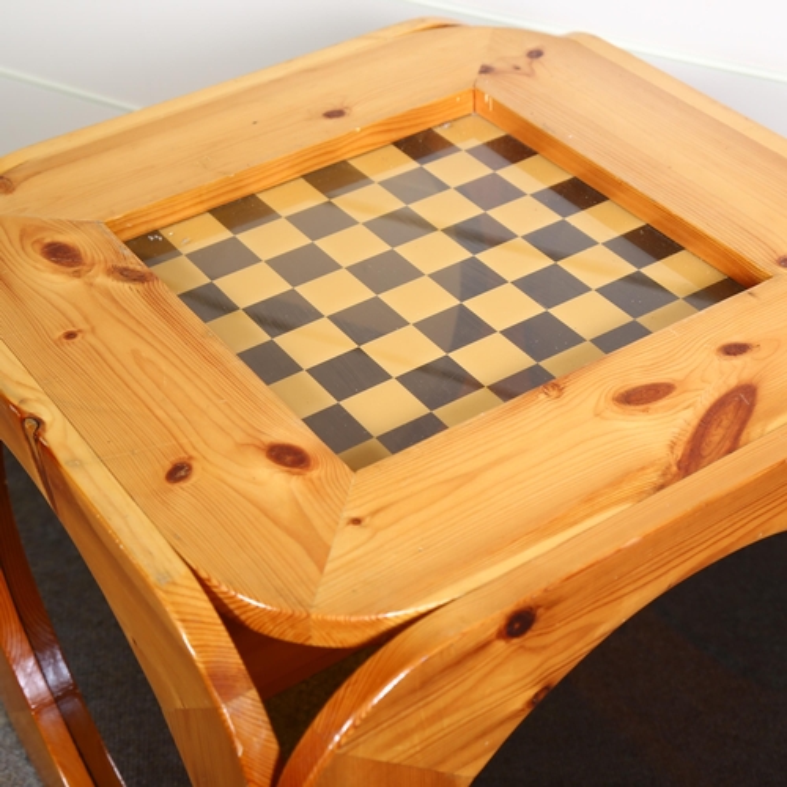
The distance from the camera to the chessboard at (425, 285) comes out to 1.50 m.
